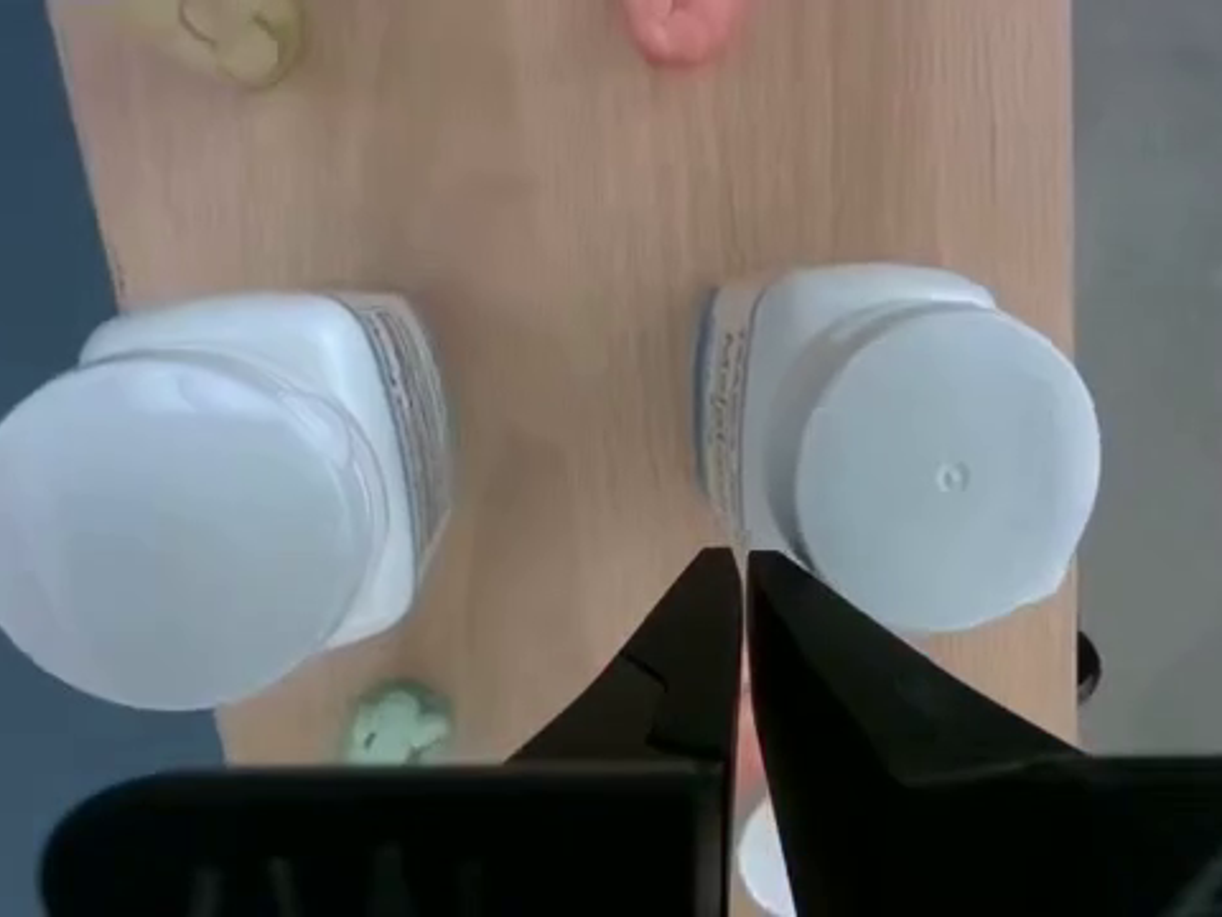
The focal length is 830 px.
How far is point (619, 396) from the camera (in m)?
0.173
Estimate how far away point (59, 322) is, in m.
0.288
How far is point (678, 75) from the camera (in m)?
0.162
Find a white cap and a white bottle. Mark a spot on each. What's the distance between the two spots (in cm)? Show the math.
White cap: pixel (948, 444), depth ≈ 10.1 cm
White bottle: pixel (212, 482), depth ≈ 8.5 cm
Offset in the image plane ≈ 8.1 cm
Depth offset = 10.1 − 8.5 = 1.6 cm
Total distance = √(offset in the image plane² + depth offset²) = √(8.1² + 1.6²) = 8.3 cm
